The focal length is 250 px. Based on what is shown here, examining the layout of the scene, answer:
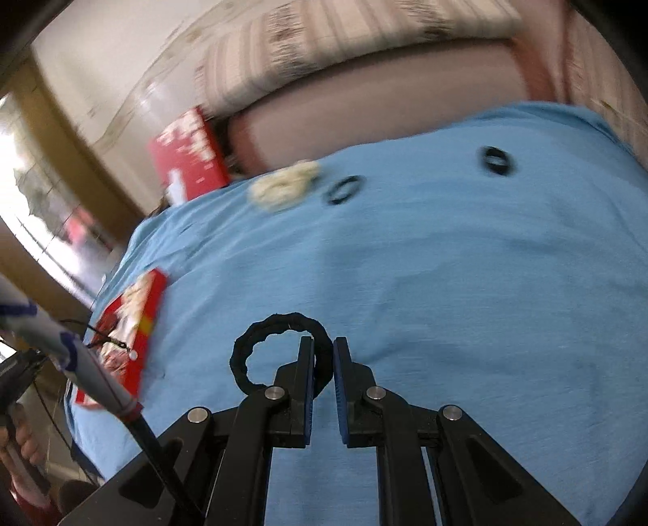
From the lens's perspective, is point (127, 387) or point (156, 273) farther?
point (156, 273)

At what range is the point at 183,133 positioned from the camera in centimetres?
48.2

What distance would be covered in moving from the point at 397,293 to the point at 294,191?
9.40 inches

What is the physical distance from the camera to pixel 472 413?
0.117 meters

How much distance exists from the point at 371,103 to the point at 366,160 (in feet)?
0.493

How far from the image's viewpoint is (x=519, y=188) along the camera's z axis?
0.633 ft

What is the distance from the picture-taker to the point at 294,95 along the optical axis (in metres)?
0.417

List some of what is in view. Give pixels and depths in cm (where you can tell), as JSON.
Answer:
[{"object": "thin black hair tie", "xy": [343, 189]}, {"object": "small thick black ring", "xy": [497, 160]}, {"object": "black ribbed hair tie", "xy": [275, 347]}, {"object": "cream scrunchie", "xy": [283, 186], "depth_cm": 36.8}, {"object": "blue towel", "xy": [445, 283], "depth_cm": 18.3}]

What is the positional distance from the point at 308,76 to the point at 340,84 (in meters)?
0.070

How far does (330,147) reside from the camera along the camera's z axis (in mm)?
474

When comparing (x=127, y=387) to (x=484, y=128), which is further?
(x=484, y=128)

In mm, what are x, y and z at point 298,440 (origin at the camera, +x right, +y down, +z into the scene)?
(-7, 49, 64)

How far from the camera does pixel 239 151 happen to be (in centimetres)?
54.5

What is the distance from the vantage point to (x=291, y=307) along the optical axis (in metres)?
0.236

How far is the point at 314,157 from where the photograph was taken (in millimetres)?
499

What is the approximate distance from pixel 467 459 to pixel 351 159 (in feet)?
1.432

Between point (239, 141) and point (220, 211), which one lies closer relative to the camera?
point (220, 211)

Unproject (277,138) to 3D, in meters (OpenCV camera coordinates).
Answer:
(-0.097, -0.315, 0.488)
